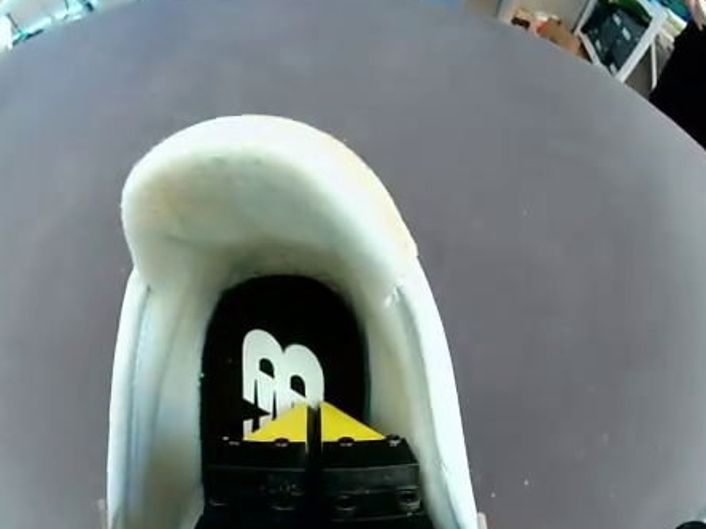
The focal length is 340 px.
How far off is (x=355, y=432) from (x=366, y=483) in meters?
0.019

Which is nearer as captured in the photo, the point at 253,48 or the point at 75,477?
the point at 75,477

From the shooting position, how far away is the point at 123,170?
0.590 feet

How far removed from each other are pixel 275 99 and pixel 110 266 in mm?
149

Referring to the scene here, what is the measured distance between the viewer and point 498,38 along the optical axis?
244 mm

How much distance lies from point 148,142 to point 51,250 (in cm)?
10.3

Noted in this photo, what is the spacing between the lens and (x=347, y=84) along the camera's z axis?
8.14 inches

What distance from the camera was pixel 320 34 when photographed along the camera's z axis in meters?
0.228

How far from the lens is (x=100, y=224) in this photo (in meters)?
0.167

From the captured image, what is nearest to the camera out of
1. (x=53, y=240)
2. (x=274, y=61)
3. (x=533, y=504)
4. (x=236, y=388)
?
(x=236, y=388)

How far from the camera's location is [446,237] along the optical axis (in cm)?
17.3

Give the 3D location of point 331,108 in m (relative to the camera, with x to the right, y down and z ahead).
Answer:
(-0.012, -0.100, 0.199)

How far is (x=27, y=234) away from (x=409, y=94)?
29.9 cm

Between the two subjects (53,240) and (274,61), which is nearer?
(53,240)

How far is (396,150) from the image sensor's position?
19.0 centimetres

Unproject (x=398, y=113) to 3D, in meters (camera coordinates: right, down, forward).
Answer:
(0.031, -0.096, 0.200)

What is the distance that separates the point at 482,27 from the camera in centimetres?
24.8

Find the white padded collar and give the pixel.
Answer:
(271, 197)
